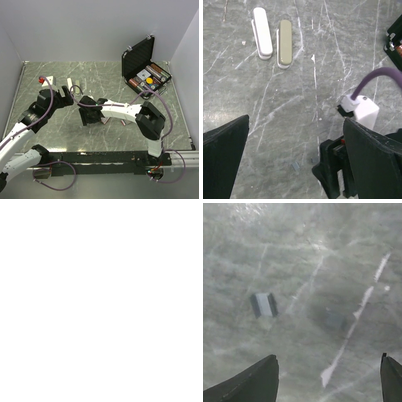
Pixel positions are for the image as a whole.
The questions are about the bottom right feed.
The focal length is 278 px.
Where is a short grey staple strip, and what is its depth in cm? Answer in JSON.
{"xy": [263, 304], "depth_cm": 18.1}
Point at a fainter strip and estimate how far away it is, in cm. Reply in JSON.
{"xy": [334, 320], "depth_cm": 17.7}
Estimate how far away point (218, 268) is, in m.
0.175
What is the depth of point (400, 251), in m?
0.149
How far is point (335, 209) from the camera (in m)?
0.145
